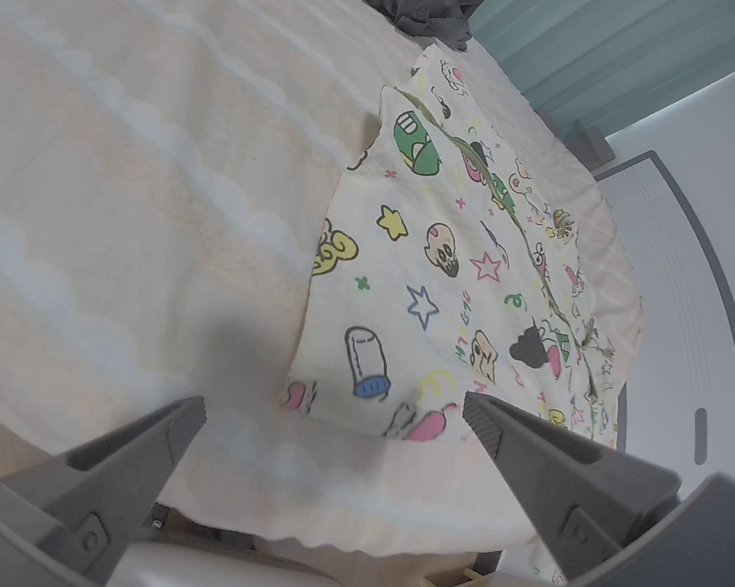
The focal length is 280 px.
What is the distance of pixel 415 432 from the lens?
0.129m

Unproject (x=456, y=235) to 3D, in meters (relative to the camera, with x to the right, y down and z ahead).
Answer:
(0.067, -0.043, 0.203)

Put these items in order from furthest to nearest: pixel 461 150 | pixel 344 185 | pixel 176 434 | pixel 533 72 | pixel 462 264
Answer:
1. pixel 533 72
2. pixel 461 150
3. pixel 462 264
4. pixel 344 185
5. pixel 176 434

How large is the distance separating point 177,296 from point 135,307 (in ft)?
0.052

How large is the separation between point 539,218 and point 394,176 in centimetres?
32.6

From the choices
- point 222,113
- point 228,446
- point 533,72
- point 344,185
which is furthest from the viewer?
point 533,72

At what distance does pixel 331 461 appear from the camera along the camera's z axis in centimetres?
11.3

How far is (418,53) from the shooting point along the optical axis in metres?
0.302

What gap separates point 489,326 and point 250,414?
17.7 cm

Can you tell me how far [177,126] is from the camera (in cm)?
9.4

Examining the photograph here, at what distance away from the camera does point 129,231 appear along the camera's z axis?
0.255ft

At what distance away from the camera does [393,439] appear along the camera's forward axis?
13.3 cm

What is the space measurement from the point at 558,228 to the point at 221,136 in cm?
55.2

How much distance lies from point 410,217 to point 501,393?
0.143 meters

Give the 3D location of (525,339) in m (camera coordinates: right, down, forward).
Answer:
(0.143, 0.043, 0.236)

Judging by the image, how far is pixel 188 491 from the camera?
3.11 inches

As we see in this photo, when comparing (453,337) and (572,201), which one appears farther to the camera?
(572,201)

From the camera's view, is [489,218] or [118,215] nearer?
[118,215]

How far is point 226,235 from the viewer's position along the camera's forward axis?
102 mm

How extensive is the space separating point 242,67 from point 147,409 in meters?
0.185

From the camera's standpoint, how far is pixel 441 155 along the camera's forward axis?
0.636 feet

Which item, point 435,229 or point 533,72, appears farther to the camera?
point 533,72

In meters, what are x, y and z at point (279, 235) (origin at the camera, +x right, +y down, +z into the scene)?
(-0.039, -0.026, 0.118)
